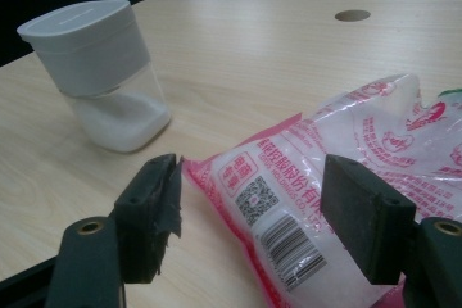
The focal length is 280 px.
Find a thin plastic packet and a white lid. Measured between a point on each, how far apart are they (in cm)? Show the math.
Thin plastic packet: at (425, 146), depth ~ 15.3 cm
White lid: at (84, 37), depth ~ 19.5 cm
Difference in the image plane ~ 22.3 cm
Depth difference = 19.5 - 15.3 = 4.2 cm
Straight-line distance = sqrt(difference in the image plane**2 + depth difference**2) = sqrt(22.3**2 + 4.2**2) = 22.7 cm
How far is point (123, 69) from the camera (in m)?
0.22
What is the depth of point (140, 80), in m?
0.24
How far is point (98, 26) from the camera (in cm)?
19.6
